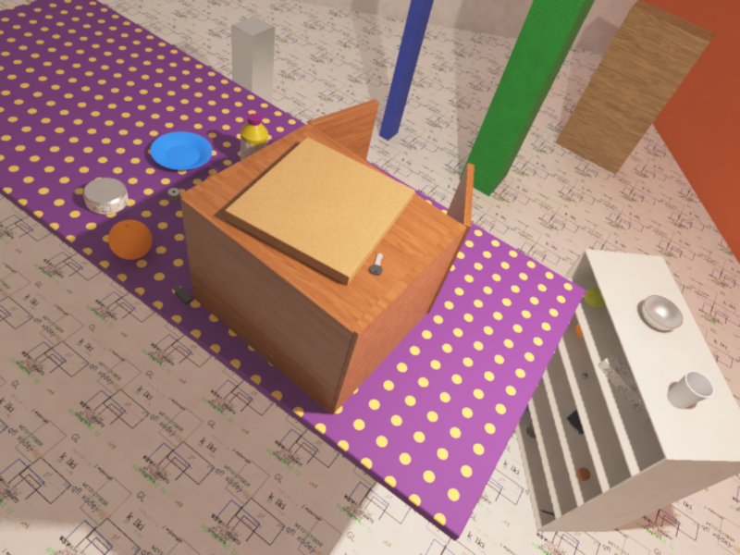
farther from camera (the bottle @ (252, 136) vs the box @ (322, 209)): the bottle
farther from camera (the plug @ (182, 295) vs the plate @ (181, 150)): the plate
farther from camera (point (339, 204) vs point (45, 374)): point (45, 374)
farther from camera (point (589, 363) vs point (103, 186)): point (589, 363)
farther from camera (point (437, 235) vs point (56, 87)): point (56, 87)
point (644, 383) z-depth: 138 centimetres
